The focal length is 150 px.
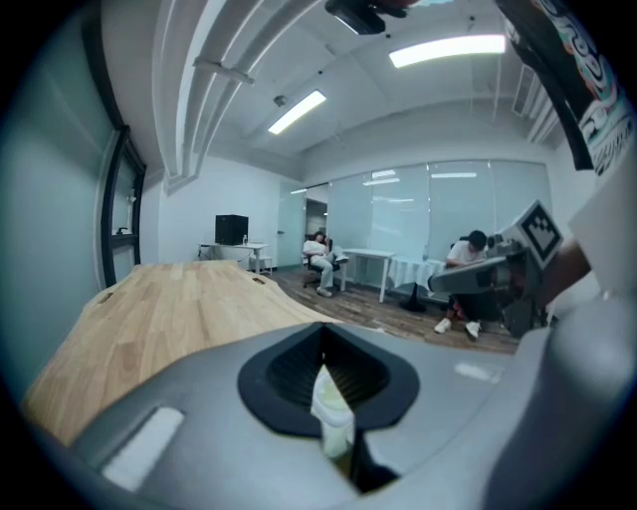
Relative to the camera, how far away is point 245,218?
2436 millimetres

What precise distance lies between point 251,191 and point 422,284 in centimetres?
377.0

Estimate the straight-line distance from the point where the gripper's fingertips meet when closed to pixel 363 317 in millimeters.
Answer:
1984

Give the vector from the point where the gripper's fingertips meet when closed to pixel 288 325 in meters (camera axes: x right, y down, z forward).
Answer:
(-0.095, 0.150, 0.258)

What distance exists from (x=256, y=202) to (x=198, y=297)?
3335 millimetres

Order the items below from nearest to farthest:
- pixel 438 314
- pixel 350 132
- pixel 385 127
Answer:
pixel 438 314, pixel 385 127, pixel 350 132

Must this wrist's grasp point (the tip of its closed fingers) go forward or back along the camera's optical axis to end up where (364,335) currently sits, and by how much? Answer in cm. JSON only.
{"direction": "back", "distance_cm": 2.7}

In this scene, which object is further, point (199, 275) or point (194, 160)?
point (194, 160)

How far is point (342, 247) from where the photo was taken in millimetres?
3509

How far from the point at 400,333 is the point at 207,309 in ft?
5.907

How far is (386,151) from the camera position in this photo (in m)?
2.691

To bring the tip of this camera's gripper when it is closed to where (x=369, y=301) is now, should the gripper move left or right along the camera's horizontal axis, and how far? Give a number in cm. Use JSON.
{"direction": "right", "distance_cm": 78.7}

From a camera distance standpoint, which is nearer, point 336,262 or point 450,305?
point 450,305

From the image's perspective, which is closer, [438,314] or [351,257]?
[438,314]

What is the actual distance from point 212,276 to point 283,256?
10.814ft

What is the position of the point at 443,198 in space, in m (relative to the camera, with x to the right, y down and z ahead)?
(2.105, -0.862, 2.082)

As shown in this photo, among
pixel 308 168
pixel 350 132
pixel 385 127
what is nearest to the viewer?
pixel 385 127

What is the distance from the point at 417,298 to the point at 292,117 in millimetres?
3671

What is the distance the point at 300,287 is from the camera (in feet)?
9.112

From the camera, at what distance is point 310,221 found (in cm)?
444.8

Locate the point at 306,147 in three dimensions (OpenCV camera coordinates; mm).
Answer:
(-429, -2931, 3858)

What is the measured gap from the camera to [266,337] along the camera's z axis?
7.7 cm

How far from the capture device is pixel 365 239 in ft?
10.203

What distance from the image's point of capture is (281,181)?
3.788 metres

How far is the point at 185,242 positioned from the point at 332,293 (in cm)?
295.0

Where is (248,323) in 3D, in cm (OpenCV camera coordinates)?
(-19.3, 19.9, 35.3)

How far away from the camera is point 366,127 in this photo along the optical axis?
2.899 metres
